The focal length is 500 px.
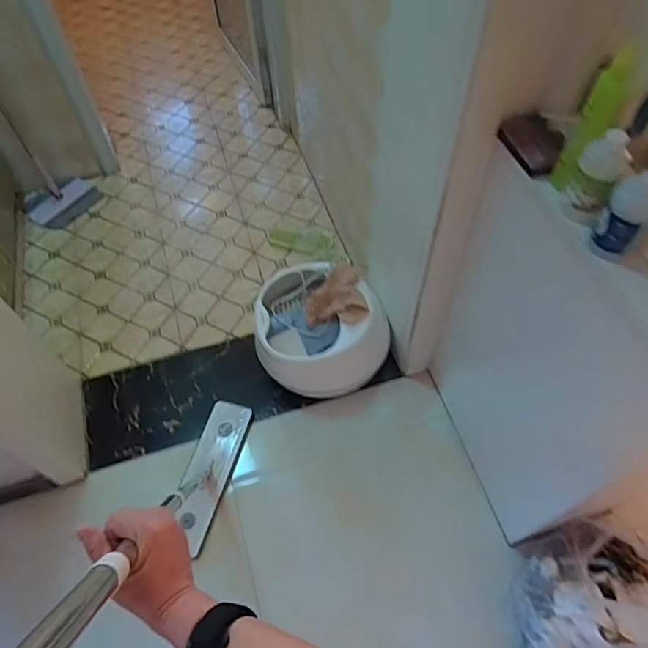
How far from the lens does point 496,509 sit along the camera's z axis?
1.249 meters

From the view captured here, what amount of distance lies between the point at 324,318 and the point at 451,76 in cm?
68.0

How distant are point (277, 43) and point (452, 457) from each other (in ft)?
5.192

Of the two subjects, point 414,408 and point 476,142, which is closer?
point 476,142

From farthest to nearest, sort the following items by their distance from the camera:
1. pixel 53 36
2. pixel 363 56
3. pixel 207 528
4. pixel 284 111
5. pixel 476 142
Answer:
pixel 284 111, pixel 53 36, pixel 207 528, pixel 363 56, pixel 476 142

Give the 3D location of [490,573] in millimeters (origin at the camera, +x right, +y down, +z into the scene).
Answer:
(406, 610, 1226)

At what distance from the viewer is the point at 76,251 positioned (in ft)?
5.730

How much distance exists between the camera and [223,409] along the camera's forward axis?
4.523ft

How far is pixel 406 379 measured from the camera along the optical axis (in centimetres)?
145.2

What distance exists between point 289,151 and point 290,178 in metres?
0.141

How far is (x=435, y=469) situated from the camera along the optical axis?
1354 mm

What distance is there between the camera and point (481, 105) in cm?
83.3

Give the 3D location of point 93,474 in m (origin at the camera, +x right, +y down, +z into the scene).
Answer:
(-0.603, 0.394, 1.311)

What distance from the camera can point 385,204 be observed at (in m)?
1.233

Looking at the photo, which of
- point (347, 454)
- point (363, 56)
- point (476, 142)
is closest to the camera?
point (476, 142)

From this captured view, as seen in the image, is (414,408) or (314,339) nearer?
(314,339)

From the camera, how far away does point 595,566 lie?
42.09 inches

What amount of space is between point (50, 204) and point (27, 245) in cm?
18.1

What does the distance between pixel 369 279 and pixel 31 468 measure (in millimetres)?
1007

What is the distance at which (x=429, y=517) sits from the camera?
1.330m

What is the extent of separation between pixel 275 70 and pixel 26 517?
1728 millimetres

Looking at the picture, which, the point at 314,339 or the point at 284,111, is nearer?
the point at 314,339

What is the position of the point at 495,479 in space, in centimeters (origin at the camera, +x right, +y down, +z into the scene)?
(44.5, 40.3, 130.5)
